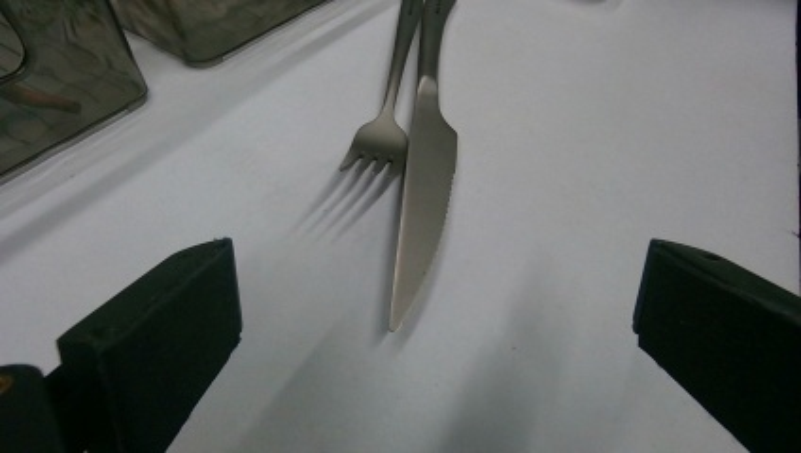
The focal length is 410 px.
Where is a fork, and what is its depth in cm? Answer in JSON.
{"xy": [378, 146], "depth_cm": 17.4}
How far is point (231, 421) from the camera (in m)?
0.109
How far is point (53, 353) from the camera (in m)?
0.113
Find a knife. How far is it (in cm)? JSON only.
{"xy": [431, 134], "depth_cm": 17.8}
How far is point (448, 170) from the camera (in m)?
0.166
